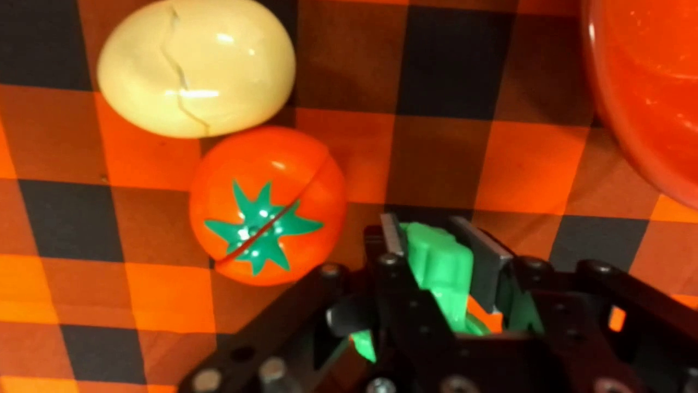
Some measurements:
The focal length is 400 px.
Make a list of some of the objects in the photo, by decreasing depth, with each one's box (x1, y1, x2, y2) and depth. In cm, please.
1. red plastic bowl: [582, 0, 698, 209]; 15.2 cm
2. red toy tomato: [190, 127, 346, 285]; 13.3 cm
3. cream toy egg: [97, 0, 296, 138]; 11.8 cm

